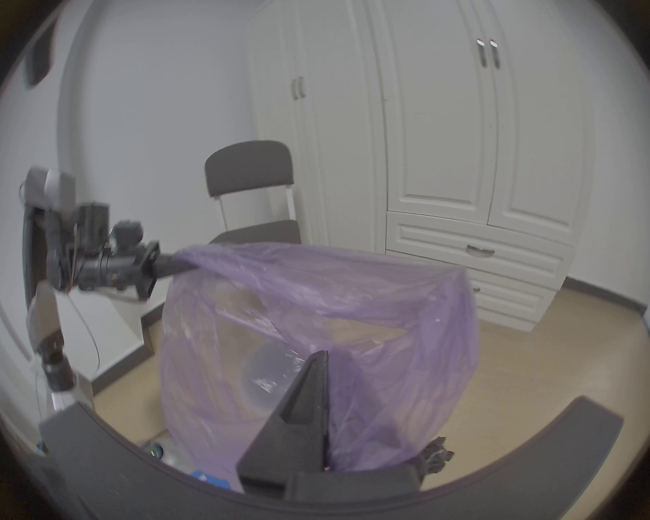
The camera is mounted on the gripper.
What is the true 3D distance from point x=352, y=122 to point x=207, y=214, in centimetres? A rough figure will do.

100 centimetres.

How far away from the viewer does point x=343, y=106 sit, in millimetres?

617 millimetres.

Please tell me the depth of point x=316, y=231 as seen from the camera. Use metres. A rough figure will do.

1.05 metres.

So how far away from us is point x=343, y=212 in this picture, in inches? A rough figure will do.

35 inches.

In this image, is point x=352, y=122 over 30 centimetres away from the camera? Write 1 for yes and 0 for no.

1

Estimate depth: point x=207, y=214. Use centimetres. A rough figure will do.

104 centimetres.

